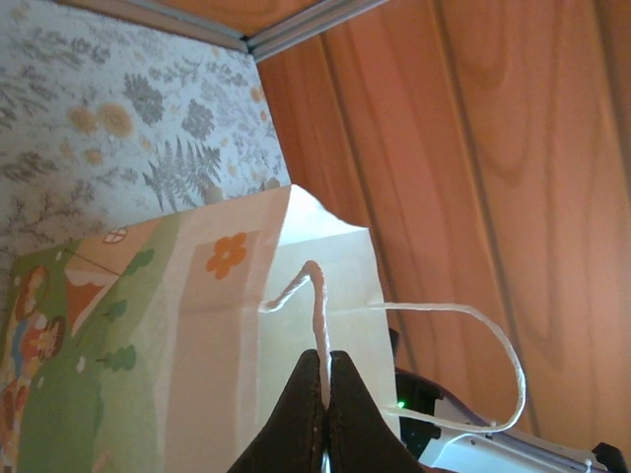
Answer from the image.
Prompt: The spot at pixel <517, 168> — depth? Answer in a sentence.
Response: The depth of the spot at pixel <517, 168> is 639 millimeters.

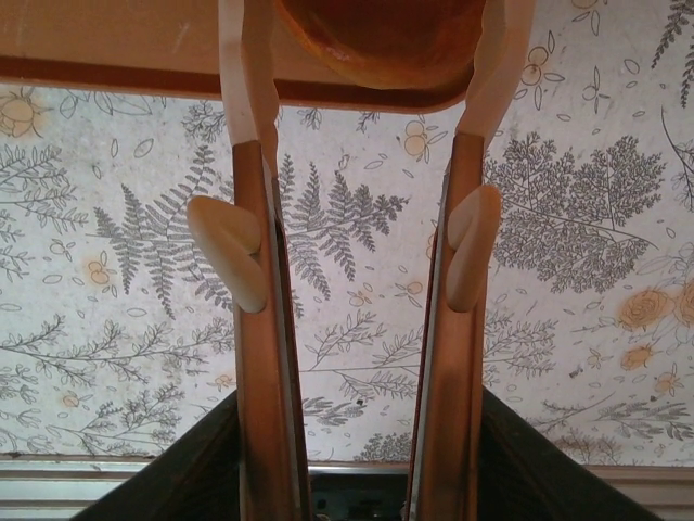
Prompt: The spot at pixel <586, 181> — depth? Answer in a sentence.
Response: The depth of the spot at pixel <586, 181> is 218 millimeters.

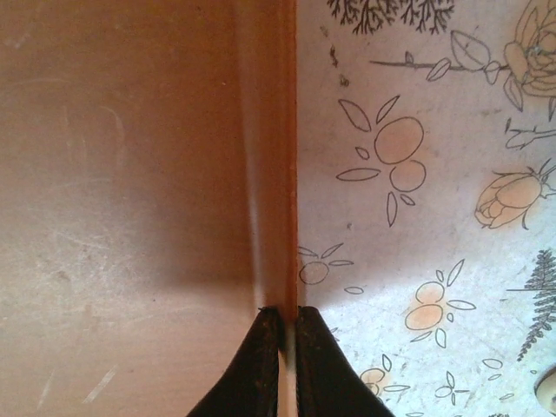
Prompt: The spot at pixel <455, 387> — depth? Answer in a sentence.
Response: The depth of the spot at pixel <455, 387> is 126 millimeters.

